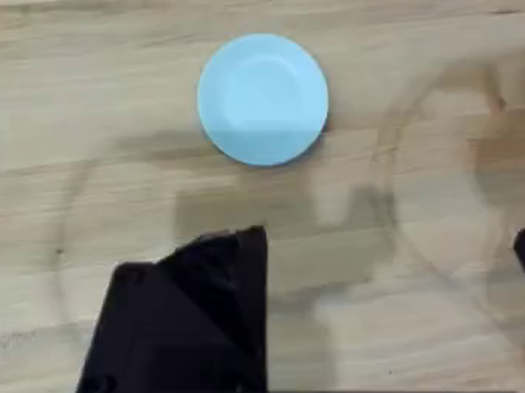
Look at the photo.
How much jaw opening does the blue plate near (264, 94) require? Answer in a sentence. The blue plate near (264, 94) is approximately 11.3 cm in width.
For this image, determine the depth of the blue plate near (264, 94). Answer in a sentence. From where the picture was taken, the blue plate near (264, 94) is about 48.5 cm away.
